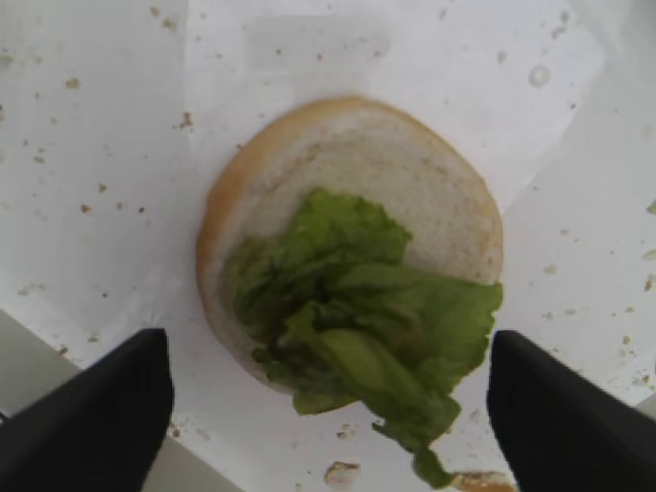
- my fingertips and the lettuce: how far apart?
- 1.2 cm
